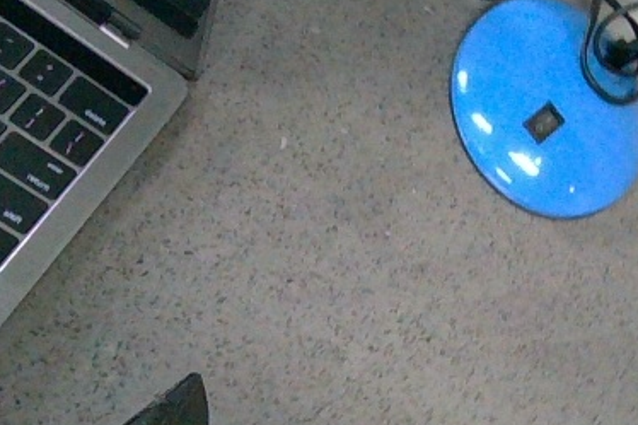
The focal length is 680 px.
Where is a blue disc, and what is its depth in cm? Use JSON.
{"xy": [558, 149], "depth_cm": 38.2}
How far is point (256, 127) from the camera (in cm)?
34.0
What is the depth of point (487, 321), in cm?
37.6
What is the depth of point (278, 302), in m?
0.330
